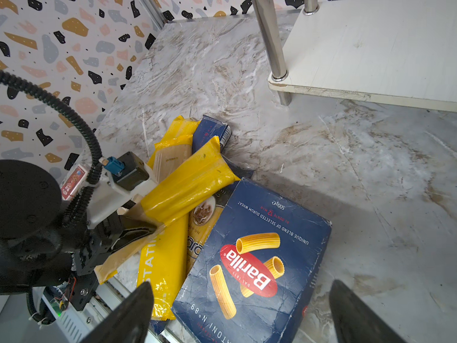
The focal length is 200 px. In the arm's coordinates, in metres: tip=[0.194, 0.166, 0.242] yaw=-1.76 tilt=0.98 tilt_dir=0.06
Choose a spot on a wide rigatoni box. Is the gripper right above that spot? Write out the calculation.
Wide rigatoni box: pixel (244, 294)
Going straight down, the gripper lands at: (291, 290)
Offset right in the image ≈ -0.057 m
Offset up in the image ≈ -0.005 m
Image right, in the arm's axes = (cos(yaw), sin(yaw)) = (cos(-1.76), sin(-1.76)) = (-0.188, -0.982)
Image up, in the arm's axes = (-sin(yaw), cos(yaw)) = (0.982, -0.188)
Move = offset right × image right + offset up × image up = -0.057 × (-0.188, -0.982) + (-0.005) × (0.982, -0.188) = (0.006, 0.057) m
Goal = tip + move = (0.194, 0.166) + (0.006, 0.057) = (0.200, 0.223) m
Length of the move = √(0.006² + 0.057²) = 0.057 m
Lined up (within 0.02 m)? 0.057 ≥ 0.02, so no
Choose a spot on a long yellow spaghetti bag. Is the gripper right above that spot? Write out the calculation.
Long yellow spaghetti bag: pixel (203, 174)
Going straight down, the gripper lands at: (291, 290)
Offset right in the image ≈ -0.125 m
Offset up in the image ≈ 0.156 m
Image right, in the arm's axes = (cos(yaw), sin(yaw)) = (cos(-1.76), sin(-1.76)) = (-0.188, -0.982)
Image up, in the arm's axes = (-sin(yaw), cos(yaw)) = (0.982, -0.188)
Move = offset right × image right + offset up × image up = -0.125 × (-0.188, -0.982) + 0.156 × (0.982, -0.188) = (0.177, 0.093) m
Goal = tip + move = (0.194, 0.166) + (0.177, 0.093) = (0.371, 0.259) m
Length of the move = √(0.177² + 0.093²) = 0.200 m
Lined up (within 0.02 m)? 0.200 ≥ 0.02, so no
